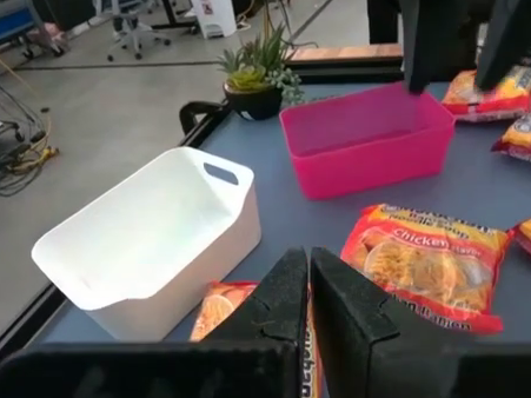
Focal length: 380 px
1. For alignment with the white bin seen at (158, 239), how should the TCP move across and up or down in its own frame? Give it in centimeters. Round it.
14 cm to the left, 14 cm down.
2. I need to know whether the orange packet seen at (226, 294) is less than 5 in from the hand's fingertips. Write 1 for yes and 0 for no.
0
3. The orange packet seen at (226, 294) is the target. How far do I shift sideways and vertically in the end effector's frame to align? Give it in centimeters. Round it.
5 cm to the left, 14 cm down.
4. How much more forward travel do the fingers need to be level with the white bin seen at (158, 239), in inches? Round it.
12 in.
